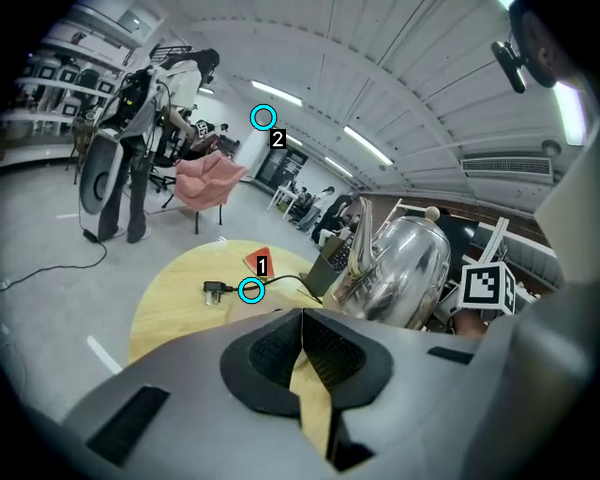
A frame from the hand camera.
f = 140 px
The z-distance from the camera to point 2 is 3.9 m.
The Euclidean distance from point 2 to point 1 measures 5.7 m.
